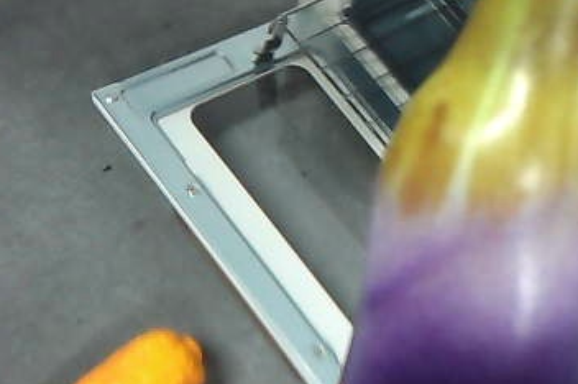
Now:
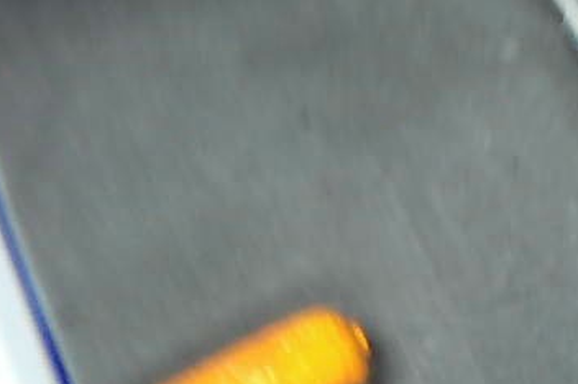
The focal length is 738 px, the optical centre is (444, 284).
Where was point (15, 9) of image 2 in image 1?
out of view
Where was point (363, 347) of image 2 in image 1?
[197, 353]
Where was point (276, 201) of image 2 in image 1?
[97, 249]
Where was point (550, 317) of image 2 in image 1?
[358, 301]
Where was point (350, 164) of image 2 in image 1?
[159, 206]
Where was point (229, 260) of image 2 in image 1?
[63, 307]
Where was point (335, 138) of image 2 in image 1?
[141, 185]
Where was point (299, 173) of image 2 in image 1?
[114, 221]
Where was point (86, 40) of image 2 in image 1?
out of view
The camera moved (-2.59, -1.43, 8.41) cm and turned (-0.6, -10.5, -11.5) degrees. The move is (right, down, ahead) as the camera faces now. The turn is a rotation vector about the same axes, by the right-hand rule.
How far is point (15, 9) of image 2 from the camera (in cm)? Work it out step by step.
Match in image 1: out of view, so can't triangulate
Depth by eye ≈ 39.8 cm
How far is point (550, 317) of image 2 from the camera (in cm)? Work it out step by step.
Match in image 1: (358, 301)
Lens distortion: small
Without the rotation = (358, 301) rotated by (0.6, 10.5, 11.5) degrees = (492, 289)
Parallax in x = 492 - 550 = -58 px
Pixels from centre = 492 - 444 = 48 px
Depth = (focal length · move right - pixels from centre · move ahead) / parallax = (738 · (-2.59) - 48 · 8.41) / (-58) = (-1911.42 - 403.68) / (-58) = -2315.1 / (-58) = 39.9 cm
